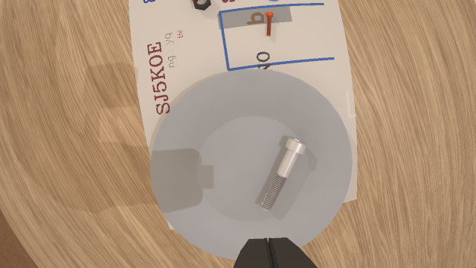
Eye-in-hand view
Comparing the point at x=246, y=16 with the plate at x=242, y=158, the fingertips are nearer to the plate.
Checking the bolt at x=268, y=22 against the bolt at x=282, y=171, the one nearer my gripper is the bolt at x=282, y=171.
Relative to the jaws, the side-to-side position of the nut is 0.05 meters left.
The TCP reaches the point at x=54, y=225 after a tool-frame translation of 0.28 meters left, 0.10 meters down and 0.12 meters forward.
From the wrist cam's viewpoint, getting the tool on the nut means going up.
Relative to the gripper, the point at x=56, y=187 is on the left.
